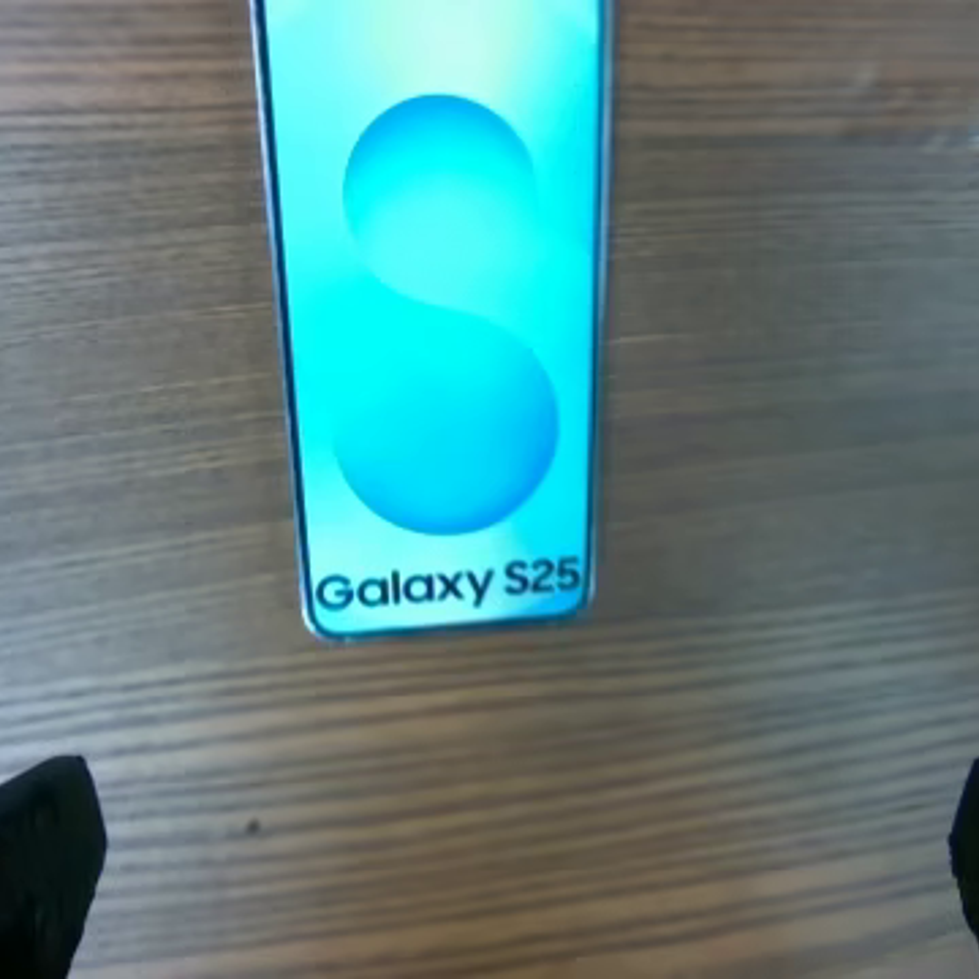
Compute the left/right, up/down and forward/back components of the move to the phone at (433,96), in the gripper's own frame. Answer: 0.8 in left / 2.6 in up / 4.7 in forward.
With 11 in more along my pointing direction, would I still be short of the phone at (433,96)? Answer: No.
